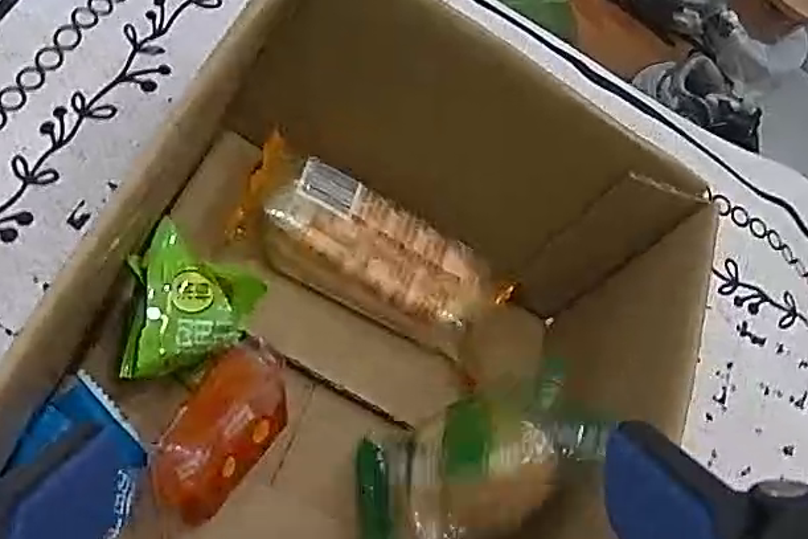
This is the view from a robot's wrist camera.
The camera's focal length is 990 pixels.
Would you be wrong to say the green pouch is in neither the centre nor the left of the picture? yes
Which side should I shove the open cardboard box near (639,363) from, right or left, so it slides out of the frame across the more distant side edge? right
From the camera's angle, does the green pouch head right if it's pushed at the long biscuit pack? yes
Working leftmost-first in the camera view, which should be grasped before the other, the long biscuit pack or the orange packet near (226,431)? the orange packet
